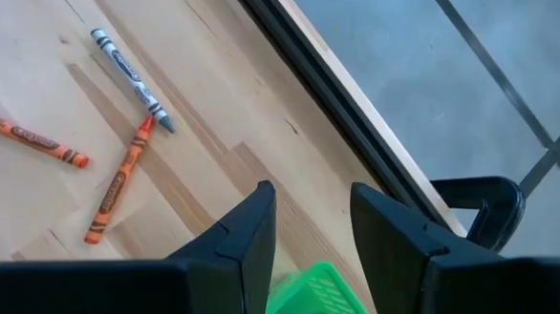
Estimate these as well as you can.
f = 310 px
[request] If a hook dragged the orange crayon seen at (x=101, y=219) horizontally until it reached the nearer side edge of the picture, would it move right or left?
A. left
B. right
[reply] A
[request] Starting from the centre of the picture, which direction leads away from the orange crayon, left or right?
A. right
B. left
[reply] A
